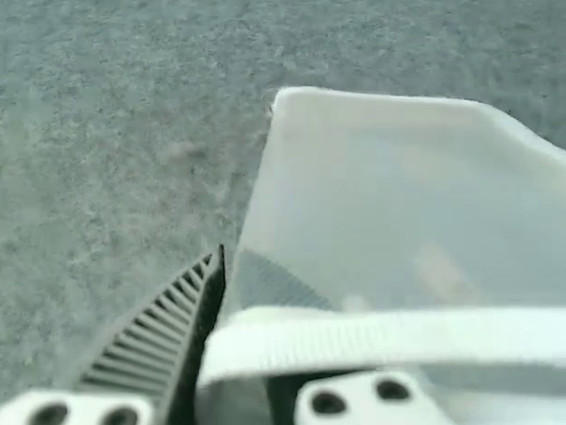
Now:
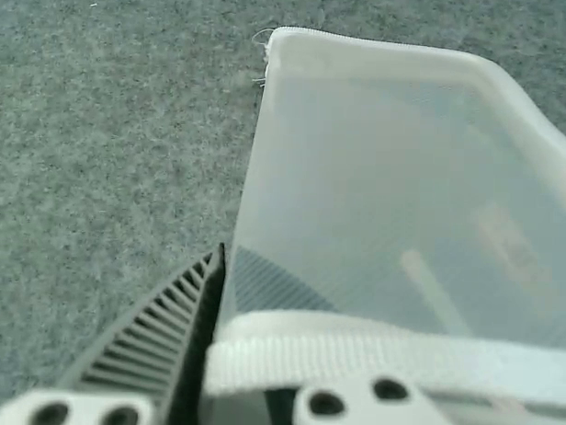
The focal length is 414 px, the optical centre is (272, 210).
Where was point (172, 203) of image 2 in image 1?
[106, 271]
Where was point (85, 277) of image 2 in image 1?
[14, 359]
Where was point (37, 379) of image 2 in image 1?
out of view
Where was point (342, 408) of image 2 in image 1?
on the gripper
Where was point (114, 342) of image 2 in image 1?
on the gripper
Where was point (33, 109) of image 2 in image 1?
out of view
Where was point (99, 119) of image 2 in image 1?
[30, 194]
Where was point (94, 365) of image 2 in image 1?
on the gripper
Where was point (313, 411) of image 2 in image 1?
on the gripper
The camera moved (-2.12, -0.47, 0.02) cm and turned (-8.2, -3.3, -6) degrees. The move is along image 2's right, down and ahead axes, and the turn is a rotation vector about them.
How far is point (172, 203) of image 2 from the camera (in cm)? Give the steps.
In image 1: (106, 271)
Lens distortion: small
With the camera's turn undone = (106, 271) rotated by (8.2, 3.3, 6) degrees = (132, 195)
Parallax in x = 132 − 172 = -40 px
Pixels from centre = 132 − 272 = -140 px
Depth = (focal length × move right − pixels from centre × move ahead) / parallax = (414 × (-2.12) − (-140) × 0.02) / (-40) = (-877.68 − (-2.8)) / (-40) = -874.88 / (-40) = 21.9 cm
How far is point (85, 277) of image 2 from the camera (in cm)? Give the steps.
In image 1: (14, 359)
Lens distortion: small
With the camera's turn undone = (14, 359) rotated by (8.2, 3.3, 6) degrees = (44, 267)
Parallax in x = 44 − 85 = -41 px
Pixels from centre = 44 − 272 = -228 px
Depth = (focal length × move right − pixels from centre × move ahead) / parallax = (414 × (-2.12) − (-228) × 0.02) / (-41) = (-877.68 − (-4.56)) / (-41) = -873.12 / (-41) = 21.3 cm
